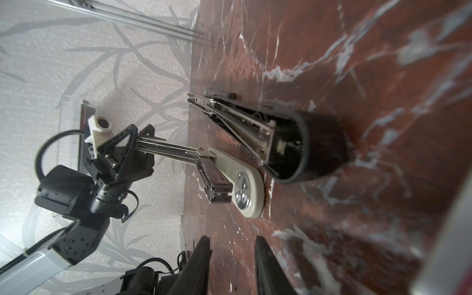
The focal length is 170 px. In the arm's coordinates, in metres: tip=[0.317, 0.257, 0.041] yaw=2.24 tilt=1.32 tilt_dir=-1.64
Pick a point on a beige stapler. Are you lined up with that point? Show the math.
Beige stapler: at (227, 163)
Going straight down, the gripper lands at: (276, 238)
Offset right in the image ≈ -0.065 m
Offset up in the image ≈ 0.053 m
Image right, in the arm's axes = (cos(yaw), sin(yaw)) = (cos(2.24), sin(2.24)) = (-0.620, 0.784)
Image up, in the arm's axes = (-sin(yaw), cos(yaw)) = (-0.784, -0.620)
Move = offset right · image right + offset up · image up = -0.065 · (-0.620, 0.784) + 0.053 · (-0.784, -0.620) = (-0.001, -0.084) m
New position = tip + move = (0.317, 0.257) + (-0.001, -0.084) = (0.316, 0.173) m
Length of the move = √((-0.001)² + (-0.084)²) = 0.084 m
Lined up (within 0.02 m)? 0.084 ≥ 0.02, so no
